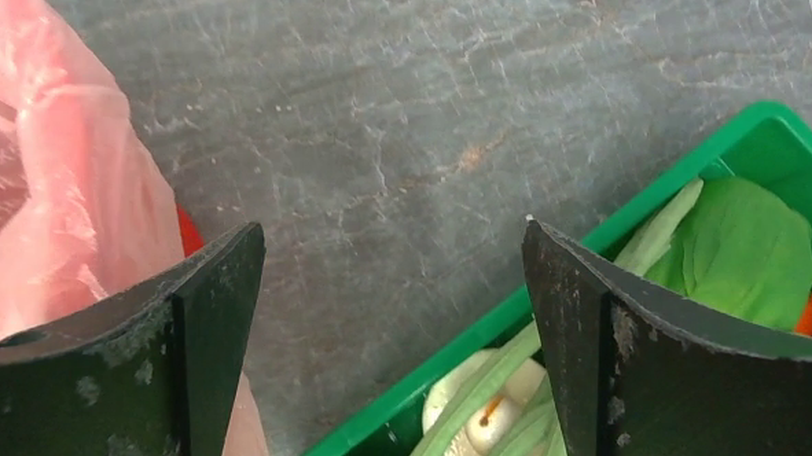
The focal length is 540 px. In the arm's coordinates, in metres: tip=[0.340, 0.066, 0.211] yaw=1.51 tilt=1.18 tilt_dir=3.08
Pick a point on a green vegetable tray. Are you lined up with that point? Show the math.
Green vegetable tray: at (765, 146)
Going straight down, the gripper lands at: (391, 292)
Gap right in the picture ≈ 0.228 m
Gap up in the picture ≈ 0.079 m
Picture right, in the arm's axes = (cos(yaw), sin(yaw)) = (cos(1.51), sin(1.51)) = (0.061, 0.998)
Picture up, in the arm's axes = (-sin(yaw), cos(yaw)) = (-0.998, 0.061)
Move = gap right × picture right + gap up × picture up = 0.228 × (0.061, 0.998) + 0.079 × (-0.998, 0.061) = (-0.065, 0.232) m
Target = tip + move = (0.340, 0.066) + (-0.065, 0.232) = (0.275, 0.298) m
Length of the move = √((-0.065)² + 0.232²) = 0.241 m
Lined up (within 0.02 m)? 0.241 ≥ 0.02, so no
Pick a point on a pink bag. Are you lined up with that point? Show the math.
Pink bag: at (73, 198)
Going straight down, the gripper lands at: (391, 292)
Gap right in the picture ≈ -0.070 m
Gap up in the picture ≈ 0.003 m
Picture right, in the arm's axes = (cos(yaw), sin(yaw)) = (cos(1.51), sin(1.51)) = (0.061, 0.998)
Picture up, in the arm's axes = (-sin(yaw), cos(yaw)) = (-0.998, 0.061)
Move = gap right × picture right + gap up × picture up = -0.070 × (0.061, 0.998) + 0.003 × (-0.998, 0.061) = (-0.007, -0.070) m
Target = tip + move = (0.340, 0.066) + (-0.007, -0.070) = (0.333, -0.004) m
Length of the move = √((-0.007)² + (-0.070)²) = 0.070 m
Lined up (within 0.02 m)? 0.070 ≥ 0.02, so no
